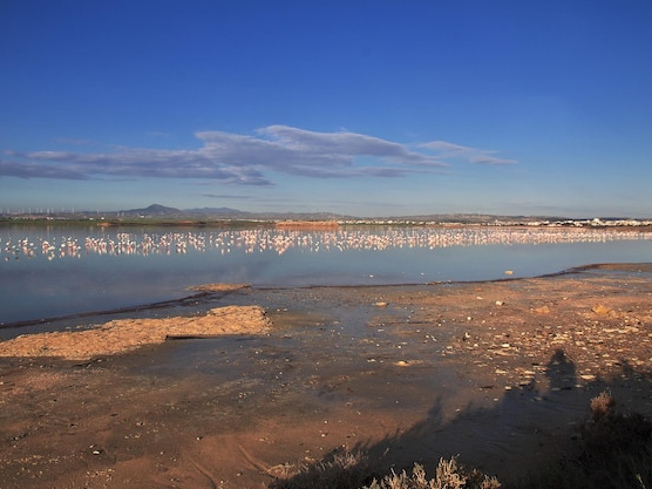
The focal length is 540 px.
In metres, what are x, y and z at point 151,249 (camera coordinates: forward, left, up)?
(42.85, 13.78, -0.38)

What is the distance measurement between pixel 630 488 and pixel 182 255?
35.7 metres

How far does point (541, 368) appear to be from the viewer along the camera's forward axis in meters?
8.98

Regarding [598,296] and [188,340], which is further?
[598,296]

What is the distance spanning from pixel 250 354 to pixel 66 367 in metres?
3.19

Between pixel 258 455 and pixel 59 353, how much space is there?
6077 millimetres

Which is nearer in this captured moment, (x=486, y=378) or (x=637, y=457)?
(x=637, y=457)

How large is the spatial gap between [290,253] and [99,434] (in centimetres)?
3347

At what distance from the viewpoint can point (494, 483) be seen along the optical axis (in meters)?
4.32

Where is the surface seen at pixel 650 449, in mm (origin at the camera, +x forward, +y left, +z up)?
(4843, -2881, -1825)

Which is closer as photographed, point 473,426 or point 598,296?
point 473,426

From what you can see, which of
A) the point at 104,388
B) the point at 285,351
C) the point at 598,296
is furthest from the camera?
the point at 598,296

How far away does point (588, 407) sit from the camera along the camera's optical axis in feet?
23.2

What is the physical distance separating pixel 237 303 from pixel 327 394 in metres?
9.86

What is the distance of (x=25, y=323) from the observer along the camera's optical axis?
547 inches

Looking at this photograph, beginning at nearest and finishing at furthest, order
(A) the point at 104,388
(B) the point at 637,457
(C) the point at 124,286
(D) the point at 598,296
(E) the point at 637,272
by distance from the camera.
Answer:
1. (B) the point at 637,457
2. (A) the point at 104,388
3. (D) the point at 598,296
4. (C) the point at 124,286
5. (E) the point at 637,272

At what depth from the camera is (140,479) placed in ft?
17.6

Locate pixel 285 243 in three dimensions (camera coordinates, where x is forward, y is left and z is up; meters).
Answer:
(52.54, 3.92, 0.10)

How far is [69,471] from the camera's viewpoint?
5475 millimetres

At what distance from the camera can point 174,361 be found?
9857mm

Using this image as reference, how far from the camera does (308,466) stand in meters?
5.38

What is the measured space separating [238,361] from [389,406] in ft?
11.3

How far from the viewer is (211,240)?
56361mm
